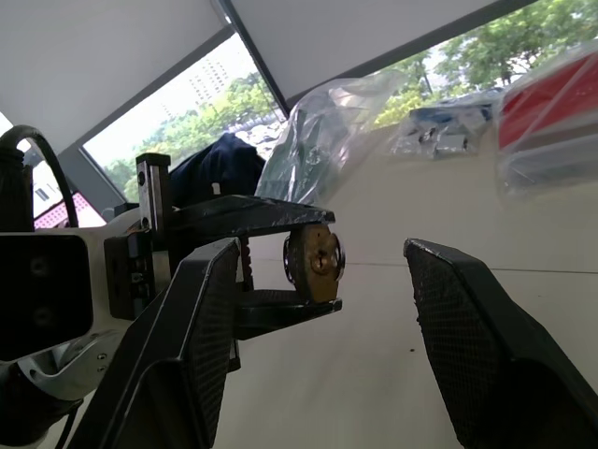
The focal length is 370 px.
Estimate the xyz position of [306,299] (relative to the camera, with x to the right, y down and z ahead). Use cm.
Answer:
(0.4, 2.6, 12.8)

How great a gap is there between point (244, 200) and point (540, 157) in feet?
0.928

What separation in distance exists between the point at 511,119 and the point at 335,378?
0.953ft

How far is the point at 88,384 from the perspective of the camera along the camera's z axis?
21.7 centimetres

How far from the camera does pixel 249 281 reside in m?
0.170

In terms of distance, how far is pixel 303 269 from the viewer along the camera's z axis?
0.124 m

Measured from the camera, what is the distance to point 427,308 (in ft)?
0.293

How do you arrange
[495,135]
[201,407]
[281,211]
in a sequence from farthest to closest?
[495,135] → [281,211] → [201,407]

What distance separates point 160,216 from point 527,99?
0.355 meters

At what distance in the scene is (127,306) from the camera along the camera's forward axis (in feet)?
0.474

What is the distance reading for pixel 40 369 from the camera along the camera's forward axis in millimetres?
206

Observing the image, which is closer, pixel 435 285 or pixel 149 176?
pixel 435 285

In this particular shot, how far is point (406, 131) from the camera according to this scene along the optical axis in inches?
19.18

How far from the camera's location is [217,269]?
0.079m

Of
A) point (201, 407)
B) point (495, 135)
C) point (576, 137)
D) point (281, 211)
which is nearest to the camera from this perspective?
point (201, 407)

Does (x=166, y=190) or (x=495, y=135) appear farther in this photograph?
(x=495, y=135)

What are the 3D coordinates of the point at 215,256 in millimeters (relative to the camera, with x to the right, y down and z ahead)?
(-17, 7, 81)

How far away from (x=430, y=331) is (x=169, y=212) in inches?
4.38

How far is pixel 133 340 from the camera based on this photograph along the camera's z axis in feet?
0.206

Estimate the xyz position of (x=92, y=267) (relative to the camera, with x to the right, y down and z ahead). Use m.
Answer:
(-0.079, 0.017, 0.144)

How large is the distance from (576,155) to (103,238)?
33.8 centimetres

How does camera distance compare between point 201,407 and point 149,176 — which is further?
point 149,176
